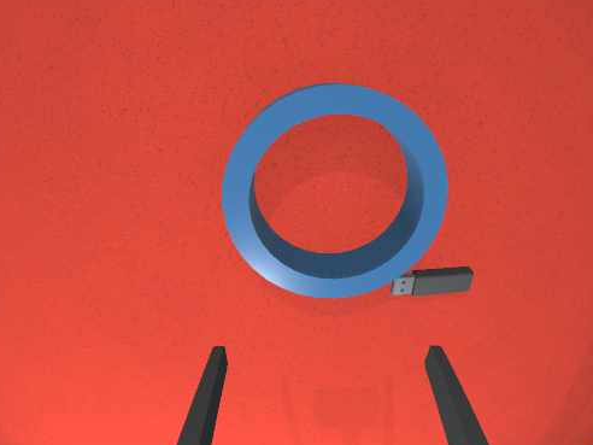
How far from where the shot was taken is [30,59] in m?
0.128

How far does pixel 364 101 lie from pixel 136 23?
0.110 m

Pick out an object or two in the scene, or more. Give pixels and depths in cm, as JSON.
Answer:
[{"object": "plug", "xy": [433, 281], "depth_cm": 18.0}]

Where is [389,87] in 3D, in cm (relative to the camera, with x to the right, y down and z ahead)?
(4.3, -6.2, 14.4)

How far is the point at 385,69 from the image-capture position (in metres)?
0.141

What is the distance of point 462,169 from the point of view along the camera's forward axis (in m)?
0.161

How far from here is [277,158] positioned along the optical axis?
15.8 cm

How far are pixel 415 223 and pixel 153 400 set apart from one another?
24.5cm

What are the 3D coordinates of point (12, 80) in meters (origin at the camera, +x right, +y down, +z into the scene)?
(-0.156, -0.081, 0.131)

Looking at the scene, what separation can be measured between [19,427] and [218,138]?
485mm

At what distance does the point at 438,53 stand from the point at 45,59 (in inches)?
7.69

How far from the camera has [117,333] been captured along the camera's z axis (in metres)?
0.206

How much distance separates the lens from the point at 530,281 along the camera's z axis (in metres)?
0.194

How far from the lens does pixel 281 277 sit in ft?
0.519

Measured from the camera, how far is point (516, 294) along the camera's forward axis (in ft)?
0.651
